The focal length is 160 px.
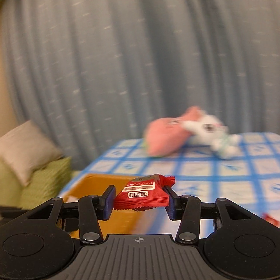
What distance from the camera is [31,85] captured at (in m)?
1.058

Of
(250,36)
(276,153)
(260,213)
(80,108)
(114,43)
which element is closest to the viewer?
(260,213)

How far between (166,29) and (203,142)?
571 millimetres

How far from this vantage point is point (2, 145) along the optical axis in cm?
86.7

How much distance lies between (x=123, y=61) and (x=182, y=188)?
65.8cm

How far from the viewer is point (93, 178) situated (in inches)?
17.58

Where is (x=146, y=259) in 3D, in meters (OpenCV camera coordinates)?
(0.002, 0.039, 0.043)

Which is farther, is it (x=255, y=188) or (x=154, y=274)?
(x=255, y=188)

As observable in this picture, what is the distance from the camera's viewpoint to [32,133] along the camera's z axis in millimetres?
1097

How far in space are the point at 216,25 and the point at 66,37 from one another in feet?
2.712

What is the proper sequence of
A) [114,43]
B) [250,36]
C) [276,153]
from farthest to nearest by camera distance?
[114,43] → [250,36] → [276,153]

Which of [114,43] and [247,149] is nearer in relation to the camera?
[247,149]

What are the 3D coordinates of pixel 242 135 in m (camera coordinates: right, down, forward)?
(0.449, -0.027, 0.620)

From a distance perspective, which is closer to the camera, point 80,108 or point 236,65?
point 236,65

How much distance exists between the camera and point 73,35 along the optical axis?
30.53 inches

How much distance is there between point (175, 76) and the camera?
76.6 centimetres

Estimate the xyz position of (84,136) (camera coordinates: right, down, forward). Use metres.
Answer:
(-0.358, -0.025, 1.021)

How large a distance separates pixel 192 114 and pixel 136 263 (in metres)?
0.519

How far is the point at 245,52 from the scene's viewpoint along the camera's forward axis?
543 mm

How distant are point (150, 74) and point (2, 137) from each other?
1.118 metres

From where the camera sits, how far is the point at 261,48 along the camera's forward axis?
501 millimetres

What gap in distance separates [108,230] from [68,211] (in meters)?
0.299

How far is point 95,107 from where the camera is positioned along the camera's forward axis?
92.7 centimetres
